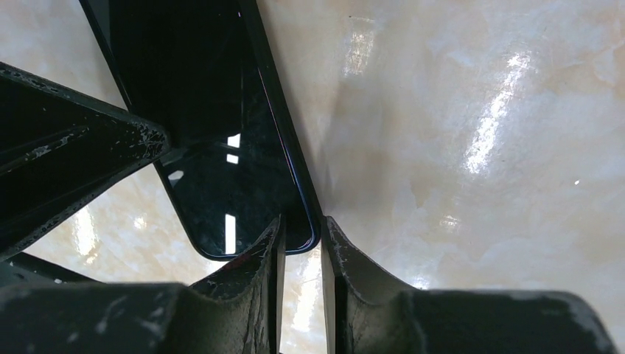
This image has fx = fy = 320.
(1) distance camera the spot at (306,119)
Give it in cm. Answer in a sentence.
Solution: From the lens, the spot at (306,119) is about 14.2 centimeters away.
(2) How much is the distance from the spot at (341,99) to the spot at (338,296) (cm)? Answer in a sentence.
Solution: The direct distance between the spot at (341,99) and the spot at (338,296) works out to 8.5 centimeters.
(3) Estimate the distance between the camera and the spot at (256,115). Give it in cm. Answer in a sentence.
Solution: The picture puts the spot at (256,115) at a depth of 13.5 centimeters.
